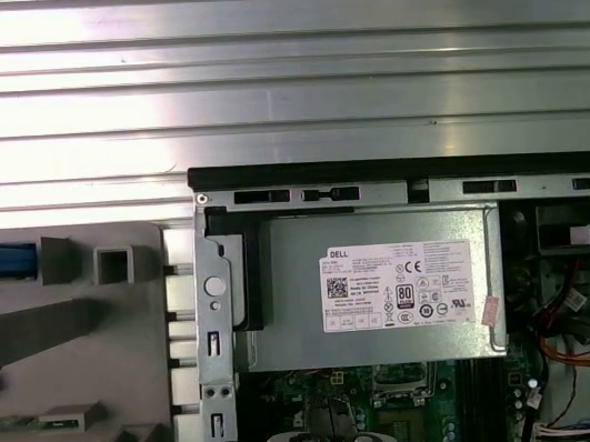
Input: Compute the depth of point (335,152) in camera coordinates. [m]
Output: 0.384
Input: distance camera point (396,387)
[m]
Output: 0.348
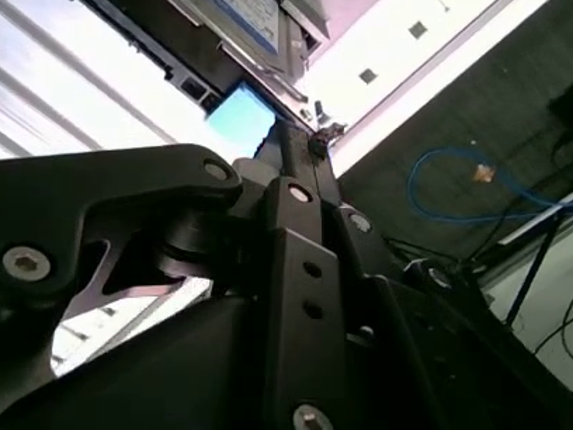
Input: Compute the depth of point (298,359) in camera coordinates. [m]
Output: 0.075
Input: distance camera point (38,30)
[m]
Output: 0.323
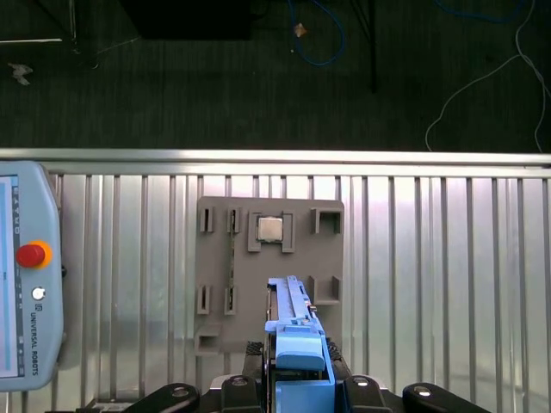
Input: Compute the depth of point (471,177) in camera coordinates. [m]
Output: 0.507
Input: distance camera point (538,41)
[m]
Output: 1.390
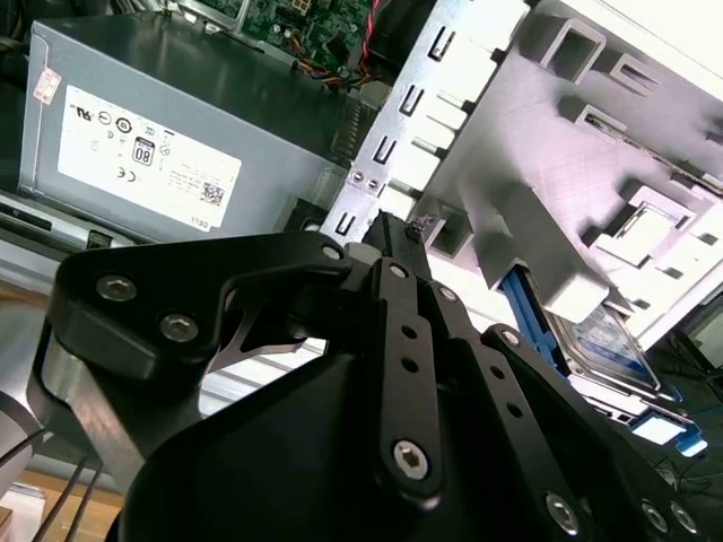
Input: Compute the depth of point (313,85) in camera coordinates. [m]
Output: 0.303
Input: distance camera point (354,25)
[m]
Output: 0.287
